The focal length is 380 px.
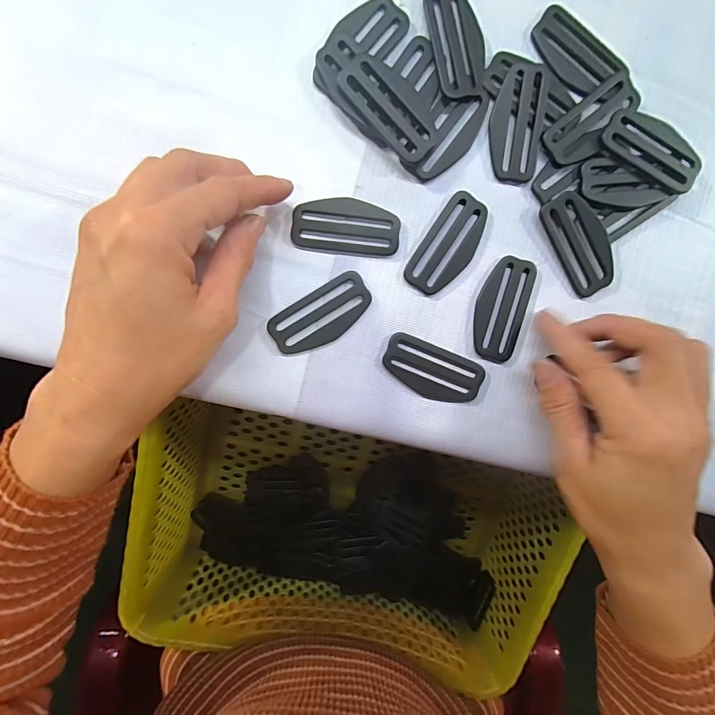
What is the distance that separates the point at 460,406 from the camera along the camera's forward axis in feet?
0.733

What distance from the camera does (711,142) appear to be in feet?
0.715

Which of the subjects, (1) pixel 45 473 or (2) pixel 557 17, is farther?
(2) pixel 557 17

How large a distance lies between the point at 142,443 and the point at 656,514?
12.20 inches

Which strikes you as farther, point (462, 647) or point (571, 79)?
point (462, 647)

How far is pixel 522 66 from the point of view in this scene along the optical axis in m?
0.203

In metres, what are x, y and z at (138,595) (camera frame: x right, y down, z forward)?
(-0.186, 0.203, 0.321)

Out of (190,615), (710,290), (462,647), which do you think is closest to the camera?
(710,290)

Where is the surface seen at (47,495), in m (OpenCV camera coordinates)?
(-0.126, 0.056, 0.153)

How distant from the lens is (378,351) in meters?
0.217

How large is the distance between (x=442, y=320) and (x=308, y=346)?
79mm

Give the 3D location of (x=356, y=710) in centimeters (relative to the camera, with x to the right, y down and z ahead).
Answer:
(-0.1, 20.6, 22.0)

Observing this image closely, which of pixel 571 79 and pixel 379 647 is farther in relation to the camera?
pixel 379 647

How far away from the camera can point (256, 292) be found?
0.209 m

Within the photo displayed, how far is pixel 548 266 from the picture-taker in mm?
221

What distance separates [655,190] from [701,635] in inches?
9.37

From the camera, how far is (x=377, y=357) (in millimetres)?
217

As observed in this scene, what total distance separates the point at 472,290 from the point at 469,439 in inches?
3.48

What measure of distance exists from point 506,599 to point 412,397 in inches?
10.87

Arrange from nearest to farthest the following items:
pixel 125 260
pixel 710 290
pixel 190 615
pixel 125 260, pixel 710 290, pixel 190 615

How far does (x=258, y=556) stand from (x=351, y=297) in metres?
0.319

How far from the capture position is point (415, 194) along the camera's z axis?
0.213 meters

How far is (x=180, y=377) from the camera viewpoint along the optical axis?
15.7 cm
